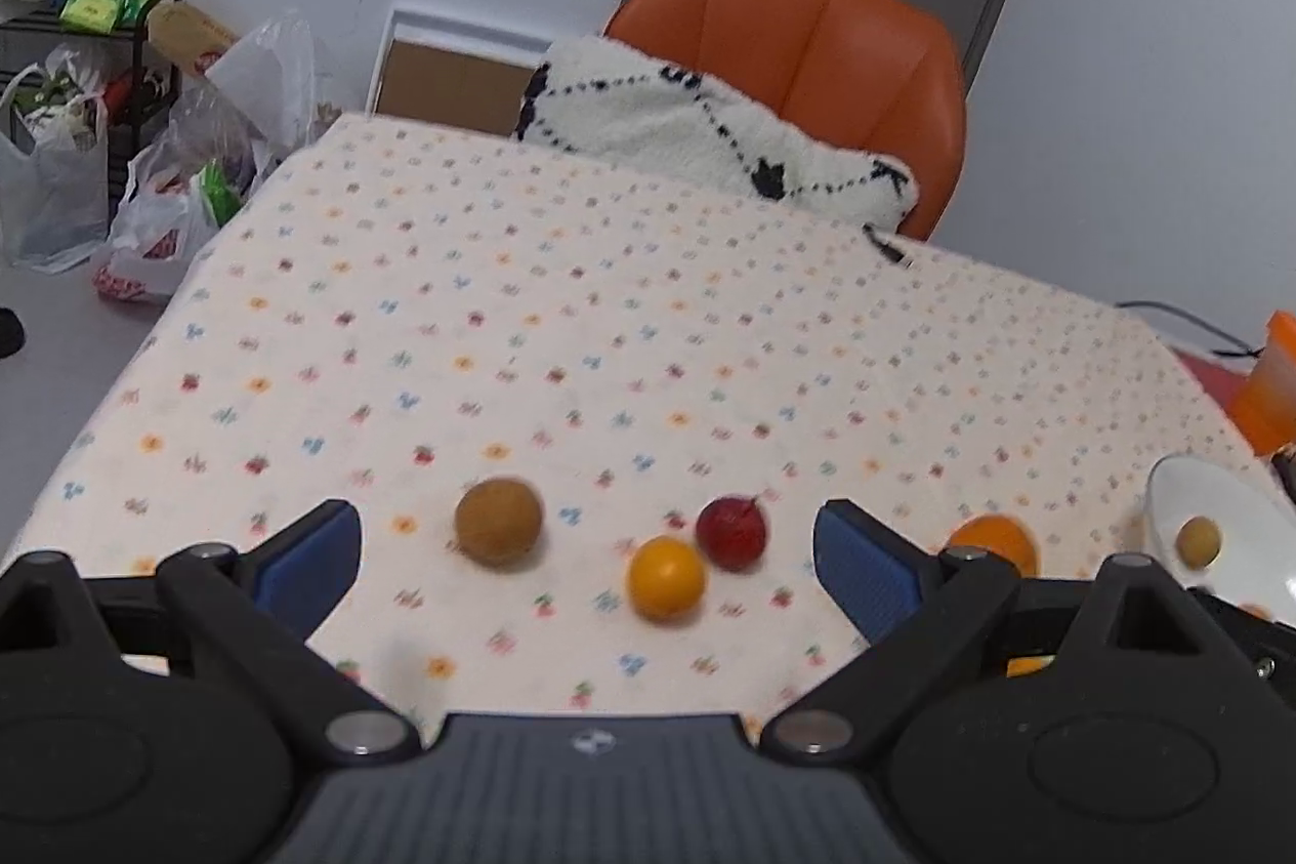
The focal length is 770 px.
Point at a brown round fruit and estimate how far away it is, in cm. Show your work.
Location: (498, 515)
Opposite edges: (498, 478), (498, 567)
Apparent size = 567 - 478 = 89 px
Physical size ~ 2.7 cm
Depth = focal length * physical size / apparent size = 770 * 2.7 / 89 = 23.4 cm
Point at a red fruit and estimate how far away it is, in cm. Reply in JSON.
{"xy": [732, 529], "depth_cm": 24.4}
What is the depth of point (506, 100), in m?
1.59
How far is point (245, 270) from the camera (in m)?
0.31
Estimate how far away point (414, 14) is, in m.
1.57
